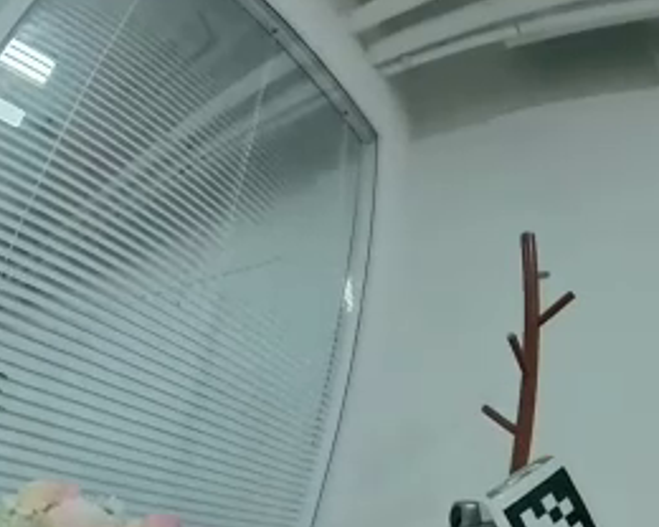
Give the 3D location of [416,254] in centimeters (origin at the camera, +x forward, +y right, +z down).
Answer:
(153.7, 31.2, -3.6)

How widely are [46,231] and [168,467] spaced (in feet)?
1.517

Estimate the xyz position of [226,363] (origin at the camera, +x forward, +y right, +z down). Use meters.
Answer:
(0.752, -0.198, 0.196)

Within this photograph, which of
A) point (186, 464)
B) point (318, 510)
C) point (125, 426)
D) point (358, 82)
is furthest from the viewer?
point (358, 82)

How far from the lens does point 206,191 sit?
31.50 inches

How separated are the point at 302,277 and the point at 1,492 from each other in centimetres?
84.8

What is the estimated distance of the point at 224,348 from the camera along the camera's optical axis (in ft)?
2.470

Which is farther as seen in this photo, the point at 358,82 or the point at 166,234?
the point at 358,82

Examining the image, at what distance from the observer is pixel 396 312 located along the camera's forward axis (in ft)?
4.620

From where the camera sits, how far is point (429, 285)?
1.443 metres

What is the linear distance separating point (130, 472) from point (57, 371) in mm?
223

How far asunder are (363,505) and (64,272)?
1004 mm

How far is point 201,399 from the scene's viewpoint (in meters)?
0.677

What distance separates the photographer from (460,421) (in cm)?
112.6

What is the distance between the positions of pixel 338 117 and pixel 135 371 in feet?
3.766

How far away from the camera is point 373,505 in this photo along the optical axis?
1013 mm

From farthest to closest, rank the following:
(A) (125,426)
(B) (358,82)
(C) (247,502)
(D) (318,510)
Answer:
1. (B) (358,82)
2. (D) (318,510)
3. (C) (247,502)
4. (A) (125,426)

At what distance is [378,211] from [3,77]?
1.149 m

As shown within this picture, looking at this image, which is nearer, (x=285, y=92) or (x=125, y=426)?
(x=125, y=426)

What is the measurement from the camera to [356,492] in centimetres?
105.0

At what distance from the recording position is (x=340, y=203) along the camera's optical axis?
130.0 centimetres

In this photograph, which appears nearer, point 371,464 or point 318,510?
point 318,510

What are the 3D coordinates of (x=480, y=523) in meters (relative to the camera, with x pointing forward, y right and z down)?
(0.249, 0.123, 0.166)
